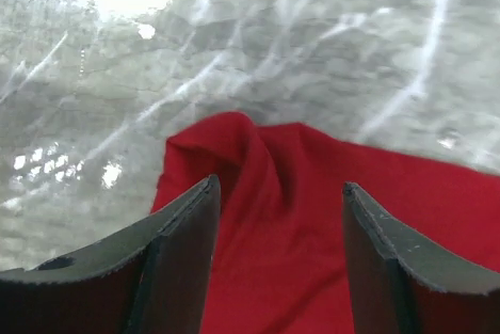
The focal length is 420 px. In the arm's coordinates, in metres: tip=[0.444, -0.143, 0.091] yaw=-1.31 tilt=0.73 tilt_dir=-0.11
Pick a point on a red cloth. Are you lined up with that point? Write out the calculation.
Red cloth: pixel (278, 324)
Where the gripper would land if it went straight down: (251, 155)
Offset right in the image ≈ 0.018 m
Offset up in the image ≈ -0.105 m
Image right, in the arm's axes = (cos(yaw), sin(yaw)) = (cos(-1.31), sin(-1.31)) = (0.258, -0.966)
Image up, in the arm's axes = (-sin(yaw), cos(yaw)) = (0.966, 0.258)
Move = offset right · image right + offset up · image up = 0.018 · (0.258, -0.966) + (-0.105) · (0.966, 0.258) = (-0.097, -0.044) m
New position = tip + move = (0.444, -0.143) + (-0.097, -0.044) = (0.347, -0.187) m
Distance to move = √((-0.097)² + (-0.044)²) = 0.107 m
Lined up (within 0.02 m)? 0.107 ≥ 0.02, so no
